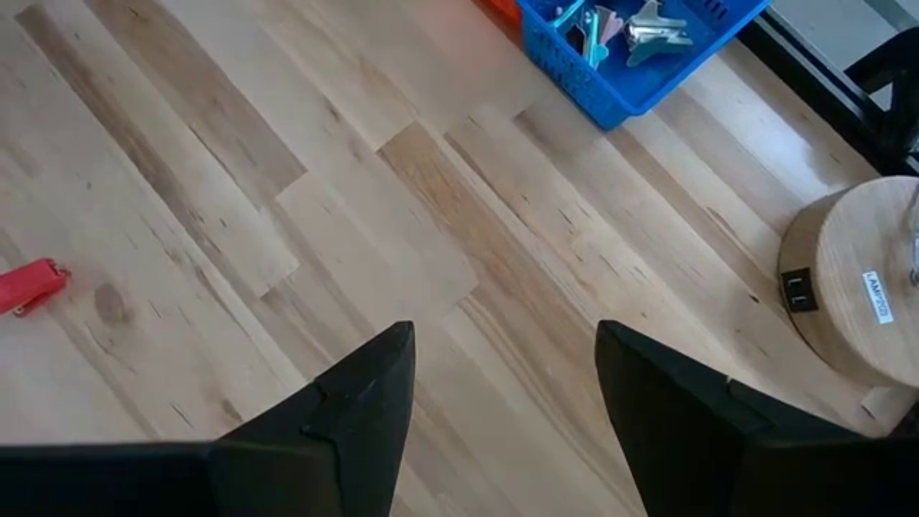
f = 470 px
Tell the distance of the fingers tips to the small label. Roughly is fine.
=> The gap between the jaw tips and the small label is about 31 cm.
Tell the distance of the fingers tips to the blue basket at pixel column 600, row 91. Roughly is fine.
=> The gap between the jaw tips and the blue basket is about 23 cm.
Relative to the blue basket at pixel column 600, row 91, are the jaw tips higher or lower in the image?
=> In the image, the jaw tips appear lower than the blue basket at pixel column 600, row 91.
